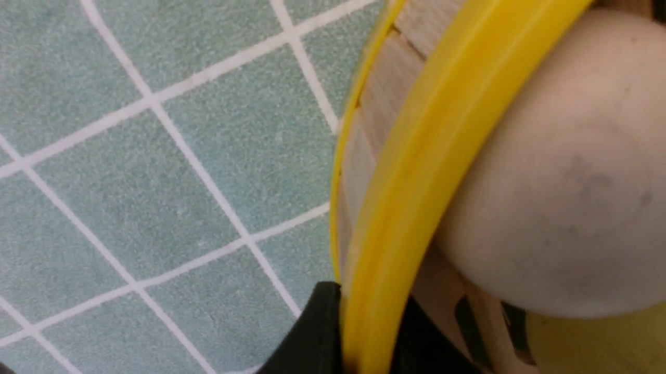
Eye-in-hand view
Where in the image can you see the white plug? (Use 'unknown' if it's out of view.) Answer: unknown
depth from camera for the spot at 154,51
No need to be exact. Spell it out. Answer: One hundred fourteen millimetres
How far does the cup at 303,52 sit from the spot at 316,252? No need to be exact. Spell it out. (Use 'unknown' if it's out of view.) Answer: unknown
Give the pixel coordinates of a white bun. (Use 'unknown' if it's out of view.) Answer: 562,182
